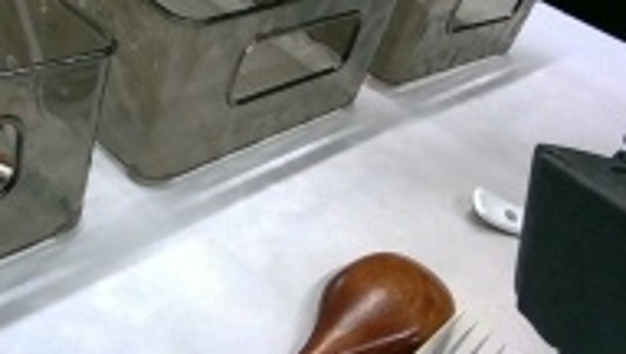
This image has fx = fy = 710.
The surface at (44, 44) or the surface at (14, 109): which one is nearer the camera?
surface at (14, 109)
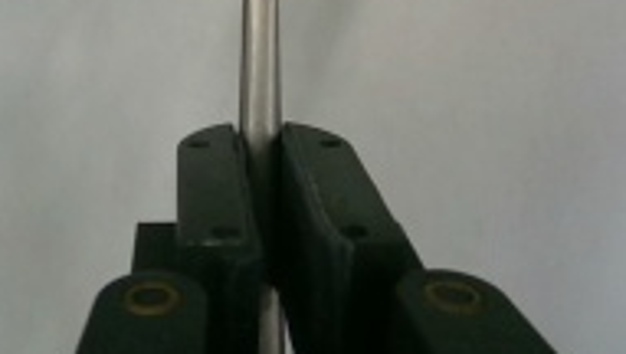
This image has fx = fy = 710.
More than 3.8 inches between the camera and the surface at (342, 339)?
No.
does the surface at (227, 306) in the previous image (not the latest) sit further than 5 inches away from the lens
Yes.
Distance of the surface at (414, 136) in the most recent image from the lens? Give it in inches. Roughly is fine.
7
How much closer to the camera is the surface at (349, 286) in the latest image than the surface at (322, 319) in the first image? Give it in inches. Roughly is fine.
7
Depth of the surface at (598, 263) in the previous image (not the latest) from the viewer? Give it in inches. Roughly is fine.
4
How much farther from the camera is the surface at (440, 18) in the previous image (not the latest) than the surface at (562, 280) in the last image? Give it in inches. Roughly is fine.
9
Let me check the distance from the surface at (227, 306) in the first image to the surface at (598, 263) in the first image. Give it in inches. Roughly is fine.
7
